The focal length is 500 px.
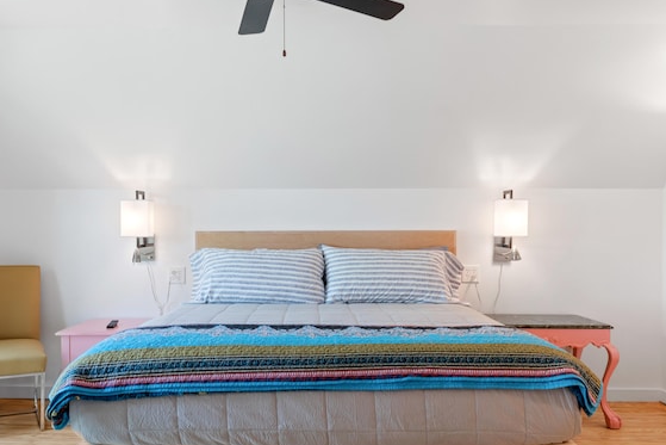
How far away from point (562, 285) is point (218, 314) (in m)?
2.29

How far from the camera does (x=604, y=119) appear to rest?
9.85 feet

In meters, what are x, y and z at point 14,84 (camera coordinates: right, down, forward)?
(-1.81, -0.79, 2.77)

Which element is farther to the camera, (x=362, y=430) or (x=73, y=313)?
(x=73, y=313)

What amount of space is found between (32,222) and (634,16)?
3.73m

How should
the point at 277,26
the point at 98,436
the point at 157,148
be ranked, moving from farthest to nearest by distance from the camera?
the point at 157,148 > the point at 277,26 > the point at 98,436

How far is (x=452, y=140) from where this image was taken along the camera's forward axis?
10.2 feet

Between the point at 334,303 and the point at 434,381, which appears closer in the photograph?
the point at 434,381

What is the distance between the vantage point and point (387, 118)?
118 inches

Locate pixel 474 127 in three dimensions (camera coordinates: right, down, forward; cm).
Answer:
(85, -57, 304)

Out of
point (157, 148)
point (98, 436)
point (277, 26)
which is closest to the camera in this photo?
point (98, 436)

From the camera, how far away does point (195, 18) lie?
2546 millimetres

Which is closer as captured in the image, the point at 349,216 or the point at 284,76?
the point at 284,76

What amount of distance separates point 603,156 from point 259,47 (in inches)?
87.0

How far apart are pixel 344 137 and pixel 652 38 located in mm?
1690

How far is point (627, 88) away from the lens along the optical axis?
9.39 ft

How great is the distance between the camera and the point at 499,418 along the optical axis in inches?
66.3

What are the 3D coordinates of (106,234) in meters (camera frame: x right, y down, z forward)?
(-1.52, 0.08, 3.28)

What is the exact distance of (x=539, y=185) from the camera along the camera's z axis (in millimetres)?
3345

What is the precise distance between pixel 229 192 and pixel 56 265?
1.26m

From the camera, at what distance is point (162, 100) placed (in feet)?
9.41

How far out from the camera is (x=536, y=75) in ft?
9.17

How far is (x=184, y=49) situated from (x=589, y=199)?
8.84ft
